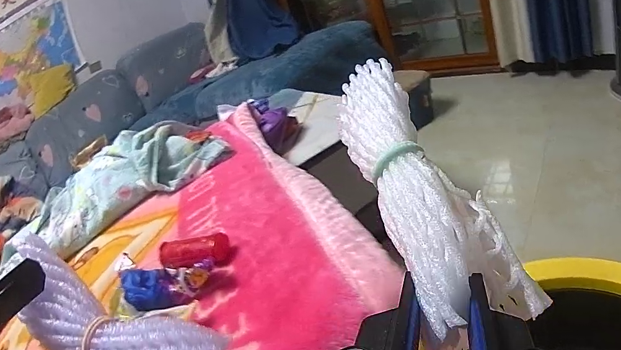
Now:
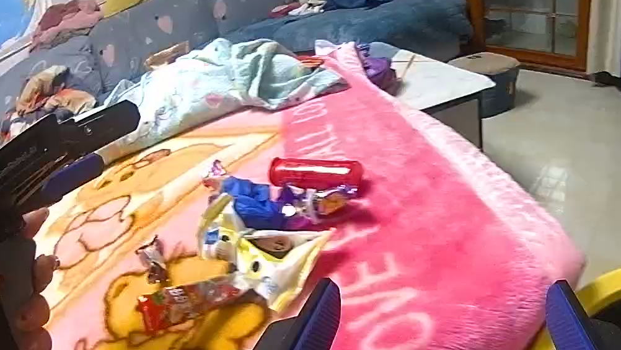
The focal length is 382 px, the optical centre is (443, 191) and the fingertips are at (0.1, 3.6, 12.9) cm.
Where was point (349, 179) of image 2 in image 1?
[215, 251]
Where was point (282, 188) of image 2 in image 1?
[163, 272]
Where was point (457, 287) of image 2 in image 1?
[290, 335]
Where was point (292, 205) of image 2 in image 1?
[173, 284]
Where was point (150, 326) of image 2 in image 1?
out of view
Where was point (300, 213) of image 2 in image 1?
[179, 290]
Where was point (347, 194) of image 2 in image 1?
[206, 267]
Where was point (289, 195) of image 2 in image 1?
[168, 277]
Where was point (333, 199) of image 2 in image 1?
[197, 273]
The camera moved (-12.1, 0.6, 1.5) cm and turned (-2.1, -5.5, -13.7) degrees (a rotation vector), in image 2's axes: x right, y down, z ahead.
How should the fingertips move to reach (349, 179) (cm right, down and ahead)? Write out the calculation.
Same point in image 1: (215, 251)
Lens distortion: too large to triangulate
Estimated depth ≈ 34.3 cm
Right of the camera ≈ -8.6 cm
Down from the camera ≈ -1.1 cm
From the fingertips = (right, down, depth) - fingertips = (-8.6, -1.1, 34.3) - (0.1, 3.6, 12.9) = (-8.7, -4.7, 21.4) cm
Would closing now pinch that exact spot? no
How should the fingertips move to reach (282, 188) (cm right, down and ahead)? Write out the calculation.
Same point in image 1: (163, 272)
Lens distortion: too large to triangulate
Estimated depth ≈ 31.2 cm
Right of the camera ≈ -14.0 cm
Down from the camera ≈ -0.2 cm
From the fingertips = (right, down, depth) - fingertips = (-14.0, -0.2, 31.2) - (0.1, 3.6, 12.9) = (-14.1, -3.8, 18.3) cm
Would closing now pinch that exact spot? no
